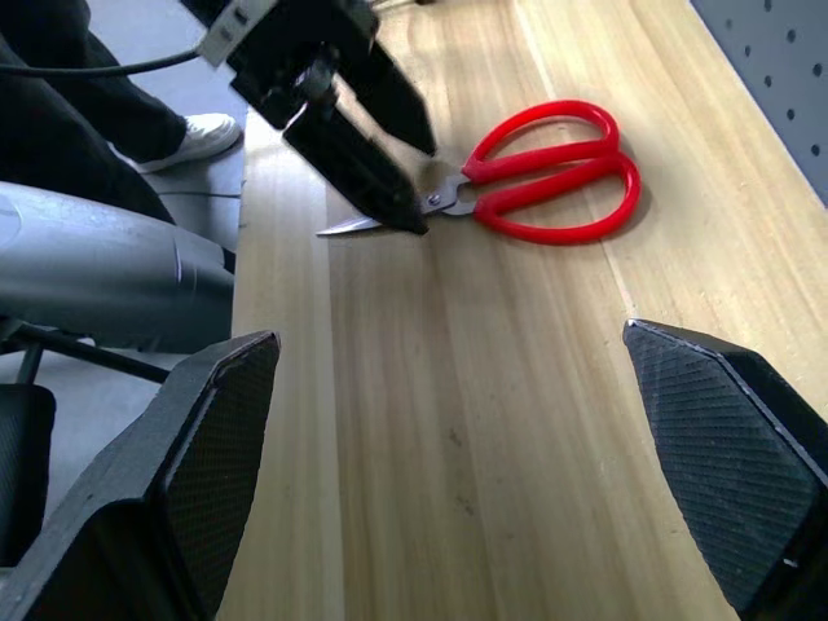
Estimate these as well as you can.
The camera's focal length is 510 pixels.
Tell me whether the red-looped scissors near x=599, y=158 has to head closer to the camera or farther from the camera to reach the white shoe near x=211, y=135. Farther
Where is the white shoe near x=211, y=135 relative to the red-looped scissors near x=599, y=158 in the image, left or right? Left
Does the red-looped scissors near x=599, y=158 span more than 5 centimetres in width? Yep
